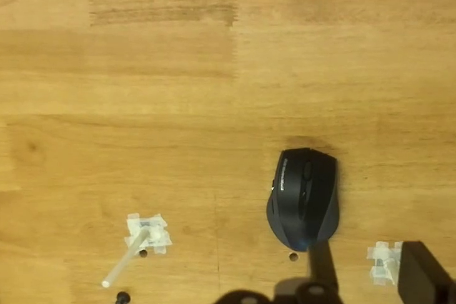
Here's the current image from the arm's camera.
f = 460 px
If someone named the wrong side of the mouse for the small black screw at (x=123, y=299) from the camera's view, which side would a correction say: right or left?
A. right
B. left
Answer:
B.
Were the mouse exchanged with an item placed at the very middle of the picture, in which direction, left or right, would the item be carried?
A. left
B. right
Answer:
B.
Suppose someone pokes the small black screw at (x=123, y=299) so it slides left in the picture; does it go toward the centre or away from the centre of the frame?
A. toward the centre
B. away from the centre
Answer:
B.
